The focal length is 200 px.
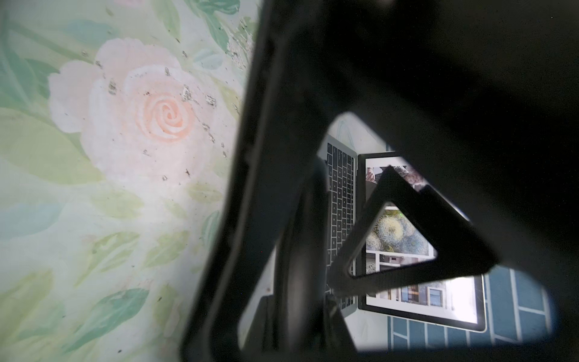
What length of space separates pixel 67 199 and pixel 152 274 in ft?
0.251

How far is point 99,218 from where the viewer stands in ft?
0.482

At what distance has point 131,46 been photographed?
168 millimetres

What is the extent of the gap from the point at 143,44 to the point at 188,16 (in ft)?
0.195

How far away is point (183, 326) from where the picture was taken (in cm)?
18.3

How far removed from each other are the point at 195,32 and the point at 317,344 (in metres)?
0.267

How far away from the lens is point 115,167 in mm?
156

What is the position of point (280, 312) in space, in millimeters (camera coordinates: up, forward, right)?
(-41, 71, -4)

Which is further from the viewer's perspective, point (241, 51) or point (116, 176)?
point (241, 51)

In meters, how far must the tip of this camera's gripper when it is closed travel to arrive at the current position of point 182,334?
0.150

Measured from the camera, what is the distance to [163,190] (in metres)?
0.179

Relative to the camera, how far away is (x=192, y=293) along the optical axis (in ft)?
0.626

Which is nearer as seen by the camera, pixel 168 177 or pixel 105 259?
pixel 105 259

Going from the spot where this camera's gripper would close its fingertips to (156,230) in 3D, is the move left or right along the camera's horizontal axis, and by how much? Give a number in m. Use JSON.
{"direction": "left", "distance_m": 0.116}

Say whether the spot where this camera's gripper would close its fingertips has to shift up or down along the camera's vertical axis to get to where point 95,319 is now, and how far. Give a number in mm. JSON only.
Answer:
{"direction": "down", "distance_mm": 36}

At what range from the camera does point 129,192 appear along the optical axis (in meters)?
0.161

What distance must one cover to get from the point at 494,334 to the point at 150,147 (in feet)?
2.207

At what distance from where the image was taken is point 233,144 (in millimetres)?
236

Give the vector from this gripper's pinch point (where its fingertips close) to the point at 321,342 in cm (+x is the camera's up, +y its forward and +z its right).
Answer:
(-0.1, -2.3, 1.0)

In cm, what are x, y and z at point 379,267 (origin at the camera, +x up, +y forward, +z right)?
(-15.0, 40.4, 17.4)

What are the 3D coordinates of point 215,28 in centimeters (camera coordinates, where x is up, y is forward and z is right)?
(16.6, 22.9, -8.6)

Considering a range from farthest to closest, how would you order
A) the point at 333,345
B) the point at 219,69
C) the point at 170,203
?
the point at 219,69
the point at 170,203
the point at 333,345

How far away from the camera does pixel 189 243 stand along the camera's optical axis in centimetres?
19.2

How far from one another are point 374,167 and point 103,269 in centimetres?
43.0

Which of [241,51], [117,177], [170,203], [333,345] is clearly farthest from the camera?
[241,51]

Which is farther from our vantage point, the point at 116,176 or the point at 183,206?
the point at 183,206
